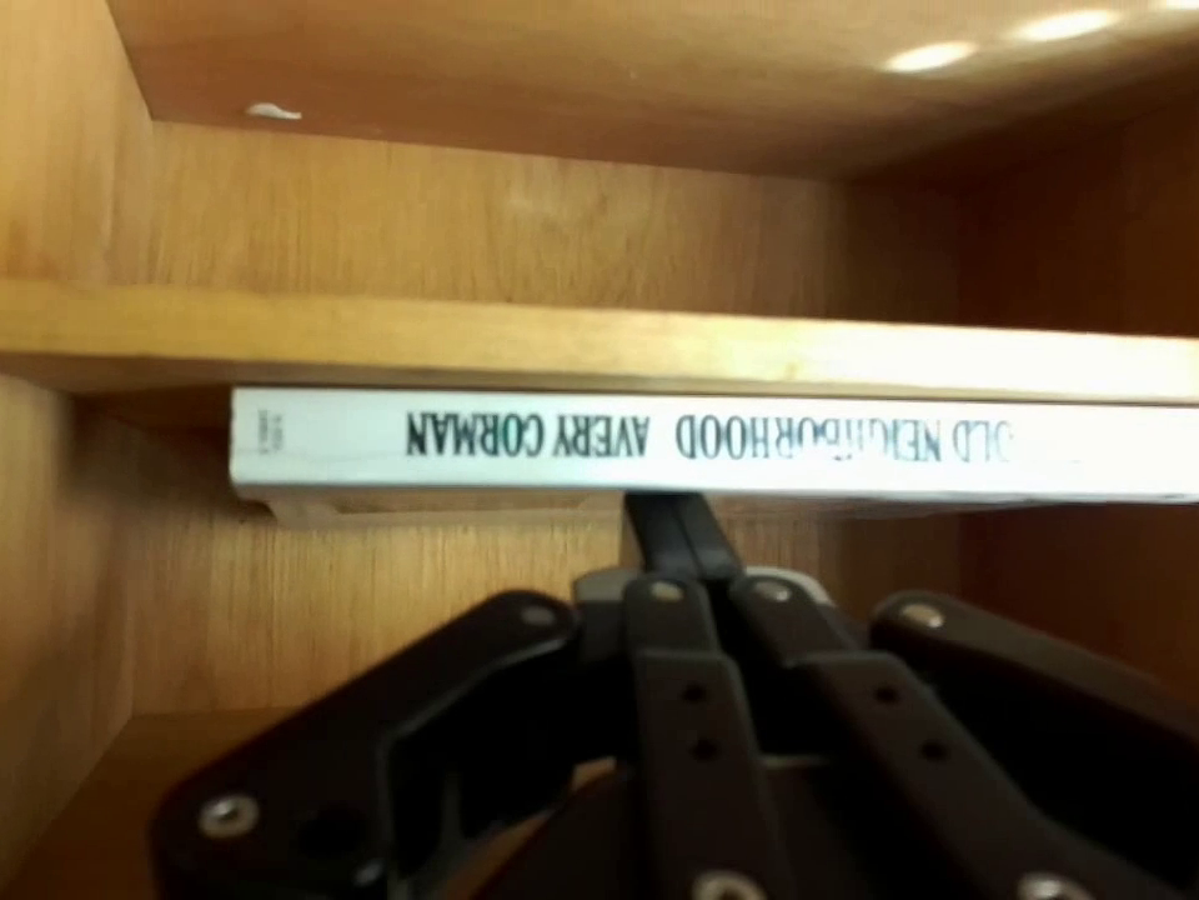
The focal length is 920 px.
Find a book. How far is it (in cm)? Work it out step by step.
Pixel: (550, 443)
Edge pixels: (733, 494), (735, 396)
Size in the image = √((735 - 733)² + (494 - 396)²) = 98 px
True size ≈ 1.5 cm
Depth = focal length × true size / size in the image = 920 × 1.5 / 98 = 14.1 cm
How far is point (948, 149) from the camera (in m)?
0.265
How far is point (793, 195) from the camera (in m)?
0.292
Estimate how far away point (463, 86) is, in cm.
22.8
